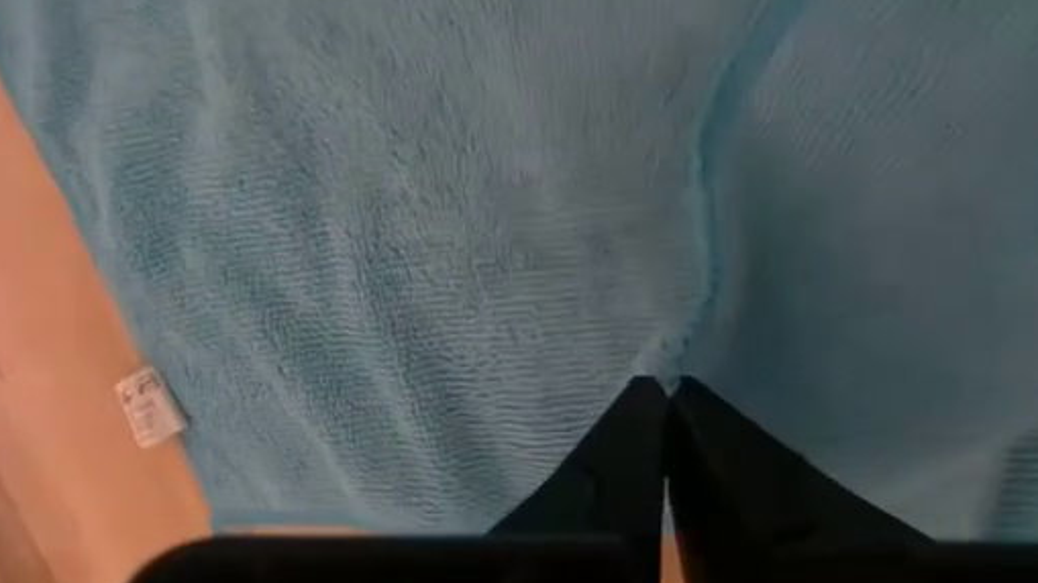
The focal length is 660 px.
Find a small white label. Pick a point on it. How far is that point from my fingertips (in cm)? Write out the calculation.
Where the fingertips would meet: pixel (676, 415), depth ~ 11.0 cm
Small white label: pixel (153, 416), depth ~ 17.5 cm
Ahead = object depth - fingertip depth = 17.5 - 11.0 = 6.5 cm
Right of the fingertips ~ -13.3 cm
Down from the fingertips ~ 1.2 cm
Distance = sqrt(ahead**2 + right**2 + down**2) = sqrt(6.5**2 + (-13.3)**2 + 1.2**2) = 14.9 cm
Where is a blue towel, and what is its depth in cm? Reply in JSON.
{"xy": [480, 168], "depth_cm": 12.4}
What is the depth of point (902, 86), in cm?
10.1
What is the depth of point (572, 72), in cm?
11.4
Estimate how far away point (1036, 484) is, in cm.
11.4
